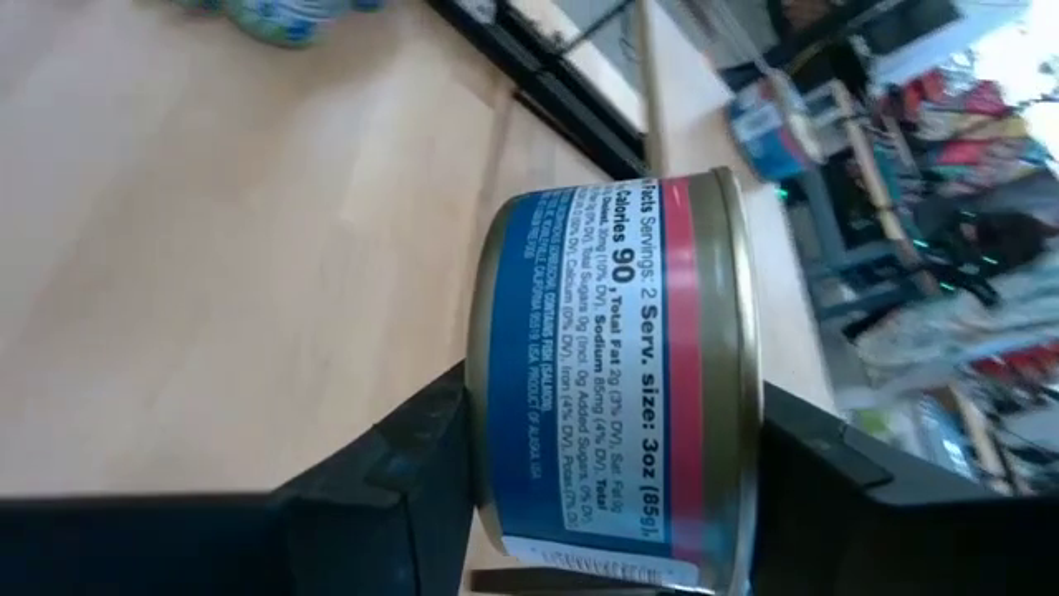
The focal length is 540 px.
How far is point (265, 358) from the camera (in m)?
0.258
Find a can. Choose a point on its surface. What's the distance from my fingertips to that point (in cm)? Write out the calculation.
Where the fingertips would meet: pixel (585, 391), depth ~ 10.9 cm
Can: pixel (616, 363), depth ~ 7.8 cm
Forward = object depth - fingertip depth = 7.8 - 10.9 = -3.1 cm
Right of the fingertips ~ 0.1 cm
Down from the fingertips ~ -0.9 cm
Distance = sqrt(forward**2 + right**2 + down**2) = sqrt((-3.1)**2 + 0.1**2 + (-0.9)**2) = 3.2 cm
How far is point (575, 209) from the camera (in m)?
0.094
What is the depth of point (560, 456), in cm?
8.1
